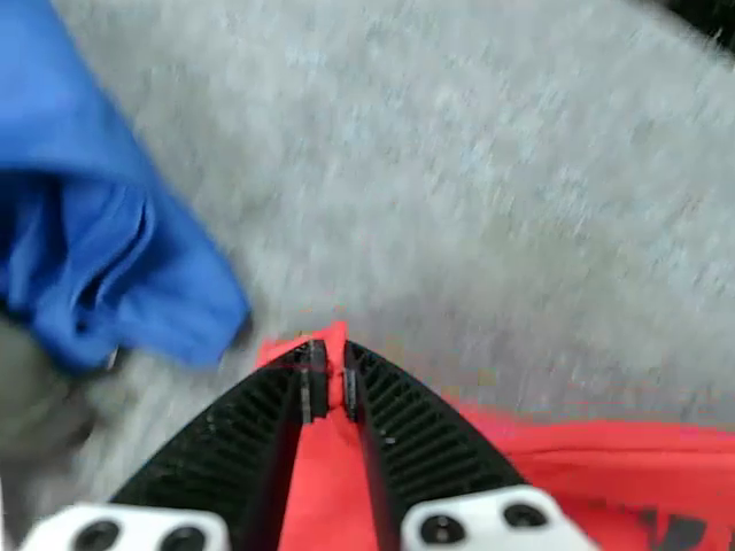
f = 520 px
| range to the bunched blue shirt at x=91, y=263 | 19 cm. |
| depth reading for the spot at x=263, y=192 | 23 cm. |
| depth offset the spot at x=567, y=55 relative to the spot at x=299, y=393 | 14 cm. |
